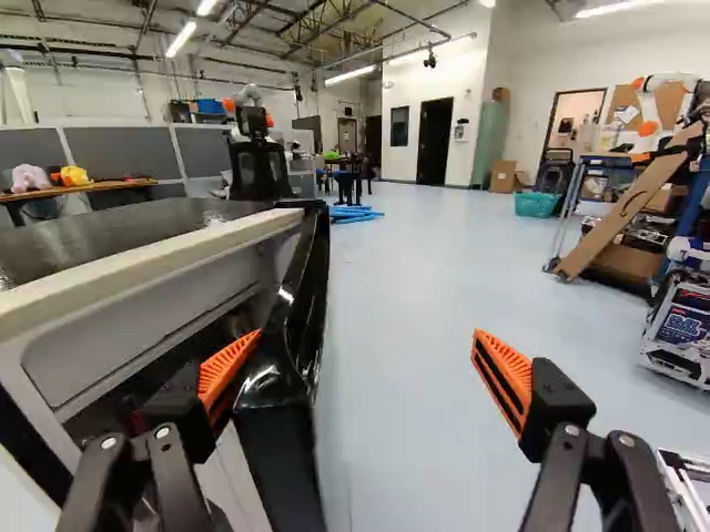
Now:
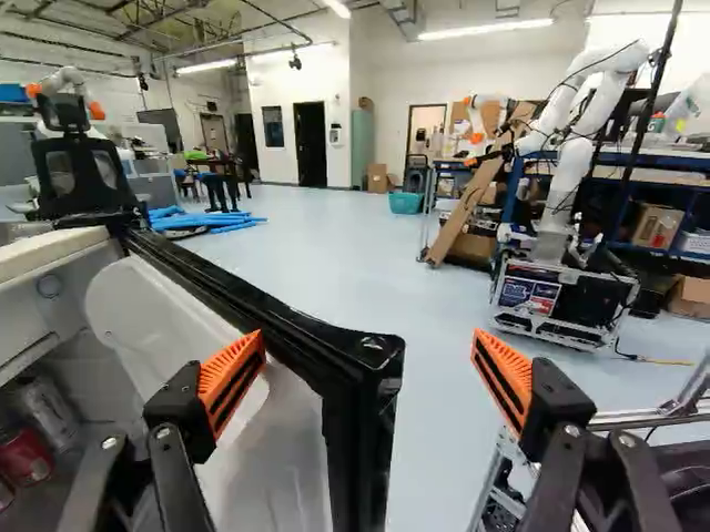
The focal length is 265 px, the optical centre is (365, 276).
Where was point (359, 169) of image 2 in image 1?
[483, 166]
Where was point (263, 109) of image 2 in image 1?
[392, 110]
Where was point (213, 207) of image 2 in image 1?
[340, 201]
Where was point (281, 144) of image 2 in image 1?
[404, 143]
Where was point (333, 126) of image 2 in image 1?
[459, 122]
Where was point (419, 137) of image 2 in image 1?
[563, 129]
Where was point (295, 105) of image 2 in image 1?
[423, 104]
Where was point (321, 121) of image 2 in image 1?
[447, 117]
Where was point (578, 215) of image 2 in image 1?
out of view
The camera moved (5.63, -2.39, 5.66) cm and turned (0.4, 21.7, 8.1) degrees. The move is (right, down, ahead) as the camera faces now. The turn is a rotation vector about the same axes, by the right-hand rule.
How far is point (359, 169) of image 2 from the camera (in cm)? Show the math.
In image 1: (483, 166)
Lens distortion: small
Without the rotation = (483, 166) rotated by (-0.4, -21.7, -8.1) degrees = (361, 169)
Shift in x = 361 - 359 = 2 px, too small to triangulate
Depth ~ 665.9 cm
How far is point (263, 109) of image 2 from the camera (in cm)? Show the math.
In image 1: (392, 110)
Lens distortion: small
Without the rotation = (392, 110) rotated by (-0.4, -21.7, -8.1) degrees = (265, 109)
Shift in x = 265 - 263 = 2 px, too small to triangulate
Depth ~ 676.2 cm
